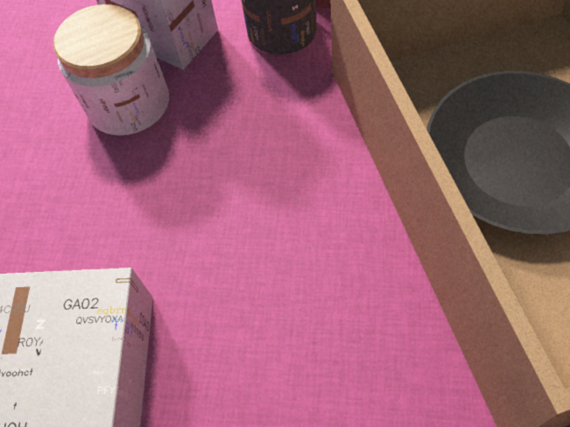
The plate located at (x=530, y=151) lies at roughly 0.55 m from the camera.
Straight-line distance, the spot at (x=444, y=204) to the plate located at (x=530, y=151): 0.19 m.
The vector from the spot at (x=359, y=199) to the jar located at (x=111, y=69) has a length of 0.24 m.
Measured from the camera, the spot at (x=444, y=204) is 0.41 m away.
